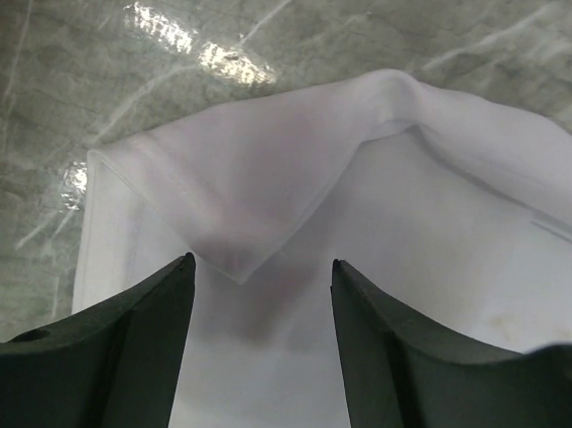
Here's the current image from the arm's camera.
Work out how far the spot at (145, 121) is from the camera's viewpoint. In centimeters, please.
It's 15.1 cm away.
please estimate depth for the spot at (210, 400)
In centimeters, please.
Around 18.3 cm.
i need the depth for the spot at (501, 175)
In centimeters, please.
Looks like 16.0 cm.
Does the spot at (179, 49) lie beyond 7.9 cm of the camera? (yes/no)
Yes.
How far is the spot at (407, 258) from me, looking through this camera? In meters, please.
Looks like 0.171 m.
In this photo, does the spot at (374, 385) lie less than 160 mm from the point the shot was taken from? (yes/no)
Yes.
